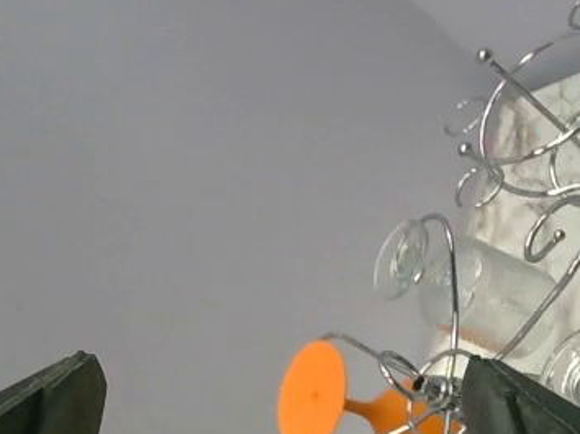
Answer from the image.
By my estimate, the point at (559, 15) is 892 mm from the camera.
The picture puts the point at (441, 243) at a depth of 406 mm.
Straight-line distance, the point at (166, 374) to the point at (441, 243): 379 mm.
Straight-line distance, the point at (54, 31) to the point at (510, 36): 630 mm.
